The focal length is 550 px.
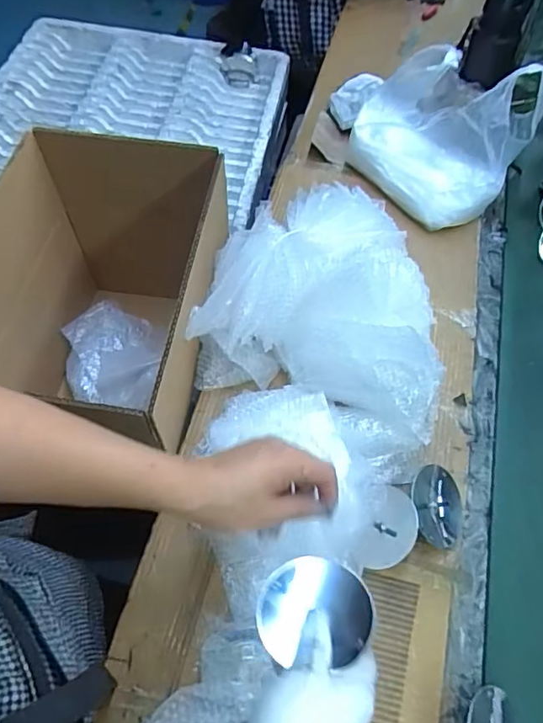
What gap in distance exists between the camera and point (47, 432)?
36.3 centimetres

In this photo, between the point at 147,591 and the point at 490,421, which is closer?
the point at 147,591

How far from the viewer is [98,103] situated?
1.069 meters

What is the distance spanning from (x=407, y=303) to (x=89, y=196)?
500 millimetres

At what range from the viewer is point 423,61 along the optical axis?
2.453 ft

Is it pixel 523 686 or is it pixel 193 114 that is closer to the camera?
pixel 523 686

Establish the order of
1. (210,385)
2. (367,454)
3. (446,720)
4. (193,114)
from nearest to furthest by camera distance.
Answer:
1. (446,720)
2. (367,454)
3. (210,385)
4. (193,114)

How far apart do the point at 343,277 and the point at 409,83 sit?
1.177 feet

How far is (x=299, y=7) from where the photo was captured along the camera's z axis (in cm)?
117.8

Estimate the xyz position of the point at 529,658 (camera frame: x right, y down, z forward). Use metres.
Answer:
(0.258, 0.296, 0.535)

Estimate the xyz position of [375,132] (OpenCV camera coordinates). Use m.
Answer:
(0.152, -0.335, 0.801)

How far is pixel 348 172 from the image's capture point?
2.768ft

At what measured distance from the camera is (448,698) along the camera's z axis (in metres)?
0.503

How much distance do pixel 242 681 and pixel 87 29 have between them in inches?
48.92

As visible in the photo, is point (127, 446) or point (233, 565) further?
point (233, 565)

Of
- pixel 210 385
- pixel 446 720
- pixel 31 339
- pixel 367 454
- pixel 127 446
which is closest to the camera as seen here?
pixel 127 446

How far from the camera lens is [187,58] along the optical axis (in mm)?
1124

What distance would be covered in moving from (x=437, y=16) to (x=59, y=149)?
797mm

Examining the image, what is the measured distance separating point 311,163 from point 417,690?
0.728 metres

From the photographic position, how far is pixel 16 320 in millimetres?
873

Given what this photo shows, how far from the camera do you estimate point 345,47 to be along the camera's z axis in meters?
1.077

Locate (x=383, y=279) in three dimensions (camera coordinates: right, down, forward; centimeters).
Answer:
(12.2, -8.8, 59.3)

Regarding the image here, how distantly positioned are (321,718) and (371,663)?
0.062 meters
